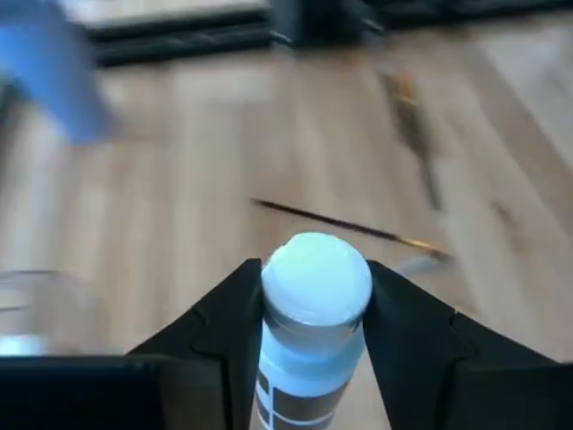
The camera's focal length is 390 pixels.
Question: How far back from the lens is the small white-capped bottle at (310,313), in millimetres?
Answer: approx. 87 mm

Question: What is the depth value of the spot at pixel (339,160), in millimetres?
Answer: approx. 364 mm

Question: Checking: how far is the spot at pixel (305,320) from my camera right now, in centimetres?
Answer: approx. 8.6 cm

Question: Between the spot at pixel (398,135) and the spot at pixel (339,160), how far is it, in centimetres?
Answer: approx. 6.7 cm

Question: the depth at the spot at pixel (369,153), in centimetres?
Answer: approx. 36.8 cm

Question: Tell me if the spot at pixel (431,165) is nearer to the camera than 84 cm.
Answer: yes

